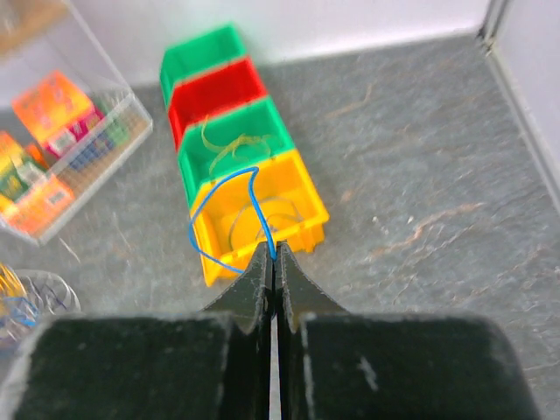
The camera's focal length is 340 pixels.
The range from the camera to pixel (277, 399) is 7 centimetres.
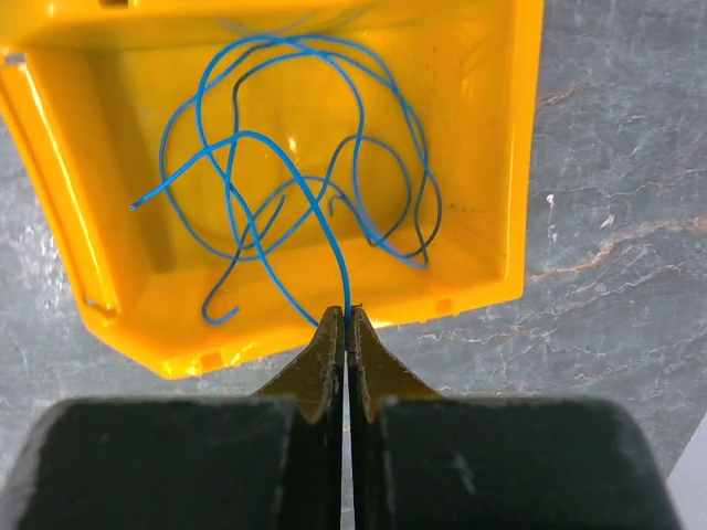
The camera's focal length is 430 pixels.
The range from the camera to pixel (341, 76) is 20 centimetres.
